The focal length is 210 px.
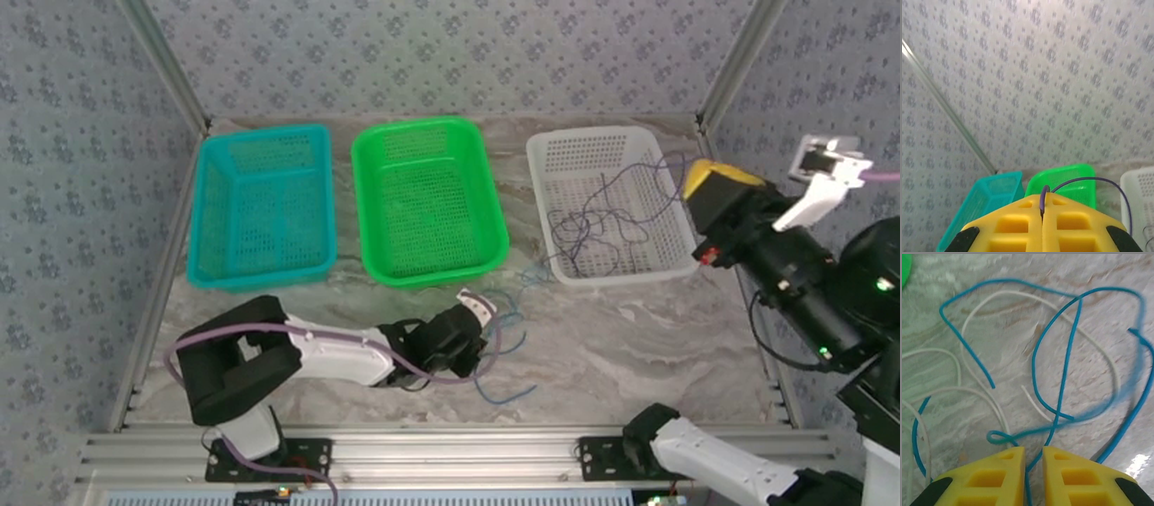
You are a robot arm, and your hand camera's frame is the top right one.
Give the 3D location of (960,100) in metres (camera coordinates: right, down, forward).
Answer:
(-0.319, -0.121, 0.990)

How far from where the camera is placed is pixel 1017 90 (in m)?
0.831

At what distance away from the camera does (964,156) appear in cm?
108.4

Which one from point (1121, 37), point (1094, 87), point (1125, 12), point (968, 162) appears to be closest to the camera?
point (1125, 12)

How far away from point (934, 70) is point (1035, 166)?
65.8 centimetres

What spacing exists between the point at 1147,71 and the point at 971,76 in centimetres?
66.6

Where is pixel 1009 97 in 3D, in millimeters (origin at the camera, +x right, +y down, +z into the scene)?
(-75, -118, 868)

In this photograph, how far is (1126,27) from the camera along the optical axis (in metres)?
0.560

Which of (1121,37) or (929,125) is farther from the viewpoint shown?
(929,125)

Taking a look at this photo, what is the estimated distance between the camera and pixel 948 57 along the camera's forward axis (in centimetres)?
86.9

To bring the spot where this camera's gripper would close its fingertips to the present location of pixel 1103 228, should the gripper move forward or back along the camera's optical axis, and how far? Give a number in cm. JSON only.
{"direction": "back", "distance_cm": 3.2}

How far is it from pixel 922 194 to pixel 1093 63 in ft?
2.787

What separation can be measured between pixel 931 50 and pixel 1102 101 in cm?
73.0

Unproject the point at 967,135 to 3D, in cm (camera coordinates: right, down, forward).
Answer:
(-31.7, 5.1, 109.6)

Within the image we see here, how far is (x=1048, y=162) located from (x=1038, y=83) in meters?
0.412

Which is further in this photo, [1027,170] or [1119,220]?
[1027,170]

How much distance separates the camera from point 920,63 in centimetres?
94.3

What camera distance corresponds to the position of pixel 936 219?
91.1 centimetres

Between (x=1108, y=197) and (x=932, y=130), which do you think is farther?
(x=932, y=130)

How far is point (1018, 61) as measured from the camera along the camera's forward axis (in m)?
0.753

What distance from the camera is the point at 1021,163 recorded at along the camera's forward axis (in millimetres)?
1094

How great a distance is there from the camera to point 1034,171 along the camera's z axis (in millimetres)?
1031

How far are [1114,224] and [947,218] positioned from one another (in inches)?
41.24

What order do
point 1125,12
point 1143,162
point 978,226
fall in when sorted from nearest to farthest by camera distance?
point 978,226, point 1125,12, point 1143,162

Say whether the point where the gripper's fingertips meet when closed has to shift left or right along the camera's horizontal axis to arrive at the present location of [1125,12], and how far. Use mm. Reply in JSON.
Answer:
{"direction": "right", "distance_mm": 259}

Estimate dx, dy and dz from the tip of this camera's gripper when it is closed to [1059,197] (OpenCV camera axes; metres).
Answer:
(0.007, -0.005, -0.007)

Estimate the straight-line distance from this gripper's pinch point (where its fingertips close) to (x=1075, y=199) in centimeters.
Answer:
72.5
